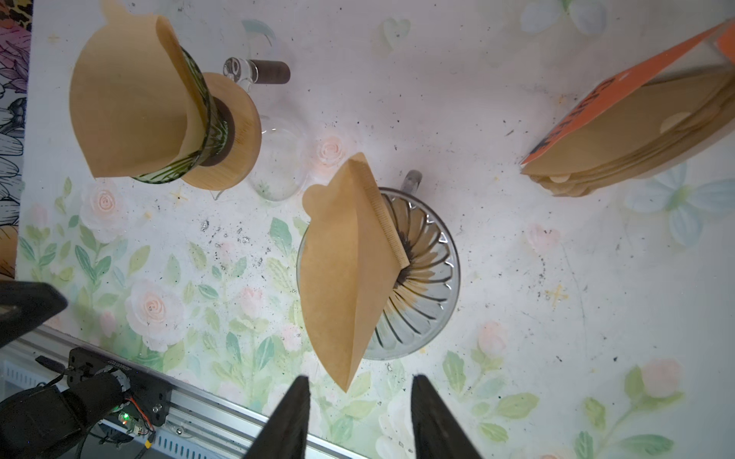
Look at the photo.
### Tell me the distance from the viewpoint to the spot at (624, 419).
~30.8cm.

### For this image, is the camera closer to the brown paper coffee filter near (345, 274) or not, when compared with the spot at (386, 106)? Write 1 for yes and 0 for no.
1

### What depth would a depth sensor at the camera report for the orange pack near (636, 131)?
~22.1cm.

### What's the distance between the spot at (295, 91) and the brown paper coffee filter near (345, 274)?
~31.0cm.

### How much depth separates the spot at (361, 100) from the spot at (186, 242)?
~6.3cm.

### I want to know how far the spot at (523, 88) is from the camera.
~30.0cm.

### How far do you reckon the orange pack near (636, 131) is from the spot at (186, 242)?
~54.3cm.

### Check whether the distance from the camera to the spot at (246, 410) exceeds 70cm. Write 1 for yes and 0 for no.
0

